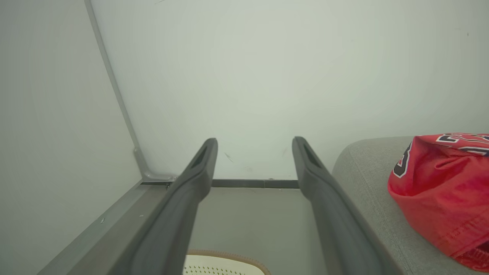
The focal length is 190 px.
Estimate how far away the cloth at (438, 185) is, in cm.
25.5
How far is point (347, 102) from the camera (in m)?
0.712
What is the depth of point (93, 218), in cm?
77.6
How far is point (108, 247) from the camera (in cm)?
77.6
